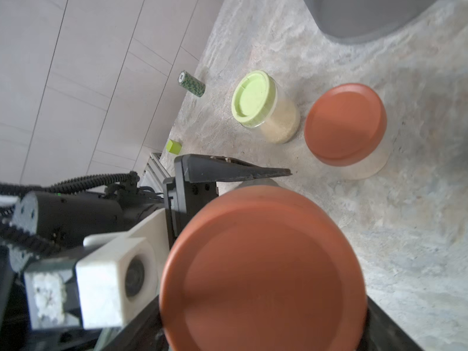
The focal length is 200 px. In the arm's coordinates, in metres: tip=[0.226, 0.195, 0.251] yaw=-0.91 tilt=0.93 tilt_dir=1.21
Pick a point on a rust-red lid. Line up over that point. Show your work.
Rust-red lid: pixel (262, 280)
Going straight down, the gripper lands at: (258, 298)
Offset right in the picture ≈ 0.014 m
Offset up in the picture ≈ 0.010 m
Picture right, in the arm's axes = (cos(yaw), sin(yaw)) = (cos(-0.91), sin(-0.91)) = (0.614, -0.790)
Picture up, in the arm's axes = (-sin(yaw), cos(yaw)) = (0.790, 0.614)
Move = offset right × picture right + offset up × picture up = 0.014 × (0.614, -0.790) + 0.010 × (0.790, 0.614) = (0.016, -0.005) m
Target = tip + move = (0.226, 0.195) + (0.016, -0.005) = (0.242, 0.190) m
Length of the move = √(0.016² + (-0.005)²) = 0.017 m
Lined up before the move (within 0.02 m)? 0.017 < 0.02, so yes
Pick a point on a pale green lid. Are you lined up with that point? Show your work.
Pale green lid: pixel (254, 92)
Going straight down, the gripper lands at: (258, 298)
Offset right in the picture ≈ -0.099 m
Offset up in the picture ≈ 0.248 m
Picture right, in the arm's axes = (cos(yaw), sin(yaw)) = (cos(-0.91), sin(-0.91)) = (0.614, -0.790)
Picture up, in the arm's axes = (-sin(yaw), cos(yaw)) = (0.790, 0.614)
Move = offset right × picture right + offset up × picture up = -0.099 × (0.614, -0.790) + 0.248 × (0.790, 0.614) = (0.135, 0.230) m
Target = tip + move = (0.226, 0.195) + (0.135, 0.230) = (0.361, 0.425) m
Length of the move = √(0.135² + 0.230²) = 0.267 m
Lined up (within 0.02 m)? 0.267 ≥ 0.02, so no
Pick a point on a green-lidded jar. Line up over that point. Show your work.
Green-lidded jar: pixel (264, 111)
Going straight down, the gripper lands at: (258, 298)
Offset right in the picture ≈ -0.082 m (as if seen from straight overhead; perspective puts the point's pixel right of the landing spot)
Offset up in the picture ≈ 0.208 m
Picture right, in the arm's axes = (cos(yaw), sin(yaw)) = (cos(-0.91), sin(-0.91)) = (0.614, -0.790)
Picture up, in the arm's axes = (-sin(yaw), cos(yaw)) = (0.790, 0.614)
Move = offset right × picture right + offset up × picture up = -0.082 × (0.614, -0.790) + 0.208 × (0.790, 0.614) = (0.114, 0.192) m
Target = tip + move = (0.226, 0.195) + (0.114, 0.192) = (0.340, 0.387) m
Length of the move = √(0.114² + 0.192²) = 0.223 m
Lined up before the move (within 0.02 m)? 0.223 ≥ 0.02, so no
